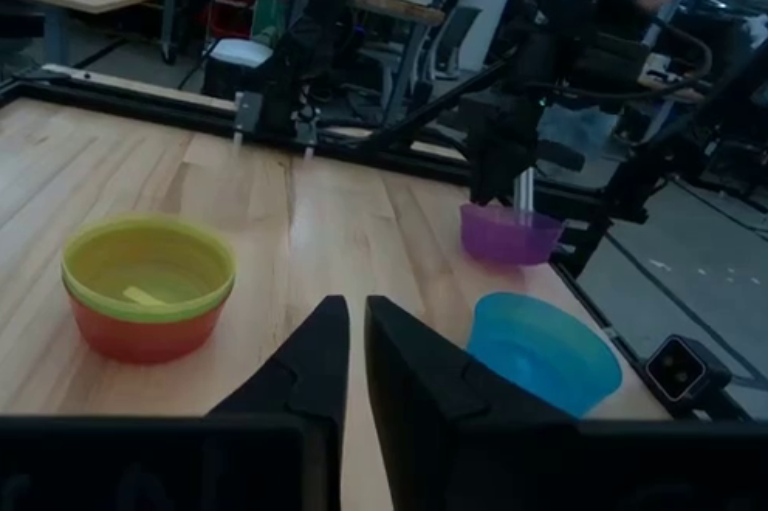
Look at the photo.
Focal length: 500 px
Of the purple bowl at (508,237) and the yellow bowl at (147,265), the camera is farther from the purple bowl.
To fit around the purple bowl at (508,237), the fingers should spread 11.0 cm.
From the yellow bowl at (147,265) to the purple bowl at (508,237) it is 39.8 cm.
